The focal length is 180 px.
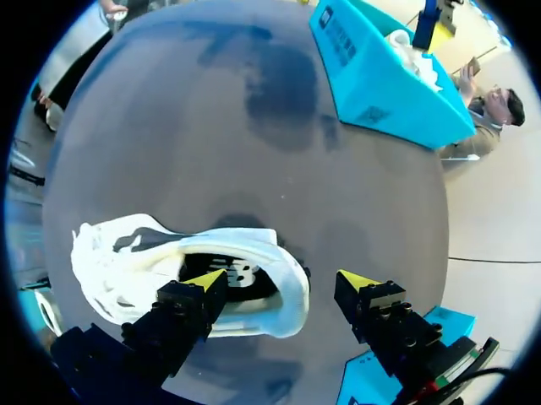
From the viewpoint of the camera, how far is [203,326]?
0.07 m

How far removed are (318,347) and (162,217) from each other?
11.00 inches

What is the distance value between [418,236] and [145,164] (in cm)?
45.9

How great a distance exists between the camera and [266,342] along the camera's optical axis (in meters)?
0.19

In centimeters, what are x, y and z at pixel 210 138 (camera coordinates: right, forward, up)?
(-9.0, 19.7, 8.6)

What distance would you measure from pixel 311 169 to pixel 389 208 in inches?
5.72

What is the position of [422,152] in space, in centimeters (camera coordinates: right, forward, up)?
(31.1, 29.2, 12.3)

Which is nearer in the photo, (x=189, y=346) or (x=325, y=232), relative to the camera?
(x=189, y=346)

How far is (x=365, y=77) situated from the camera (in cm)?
16.3

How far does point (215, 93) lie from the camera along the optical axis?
20.3 centimetres

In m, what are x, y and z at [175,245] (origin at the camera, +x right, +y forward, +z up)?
(-0.070, 0.100, -0.025)

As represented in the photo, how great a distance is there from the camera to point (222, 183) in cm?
19.7

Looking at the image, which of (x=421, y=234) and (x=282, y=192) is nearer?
(x=282, y=192)

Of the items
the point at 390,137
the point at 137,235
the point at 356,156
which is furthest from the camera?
the point at 390,137

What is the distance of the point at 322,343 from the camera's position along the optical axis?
20.4 centimetres

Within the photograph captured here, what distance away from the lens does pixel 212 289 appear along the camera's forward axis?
0.08m

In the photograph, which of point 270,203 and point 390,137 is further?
point 390,137

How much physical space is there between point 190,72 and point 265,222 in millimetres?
269

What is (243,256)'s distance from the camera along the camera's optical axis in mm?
107

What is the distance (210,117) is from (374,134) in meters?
0.26

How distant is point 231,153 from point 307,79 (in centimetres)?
18.4

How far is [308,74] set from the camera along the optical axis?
0.790ft

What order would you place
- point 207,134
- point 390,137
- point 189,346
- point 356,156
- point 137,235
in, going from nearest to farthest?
point 189,346 < point 137,235 < point 207,134 < point 356,156 < point 390,137
